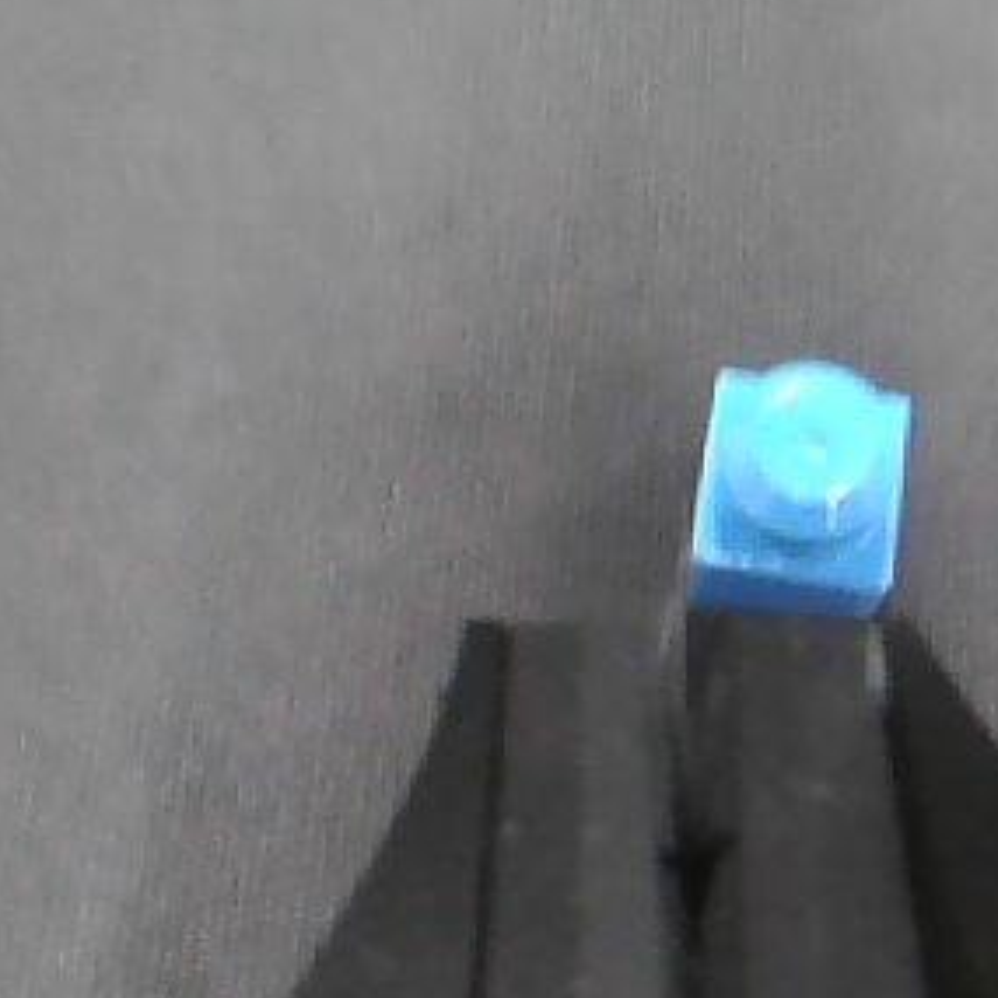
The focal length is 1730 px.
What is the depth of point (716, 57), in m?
0.344
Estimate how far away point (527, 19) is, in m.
0.347
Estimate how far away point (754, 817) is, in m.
0.095
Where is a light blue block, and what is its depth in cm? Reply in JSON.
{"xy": [800, 502], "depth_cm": 24.3}
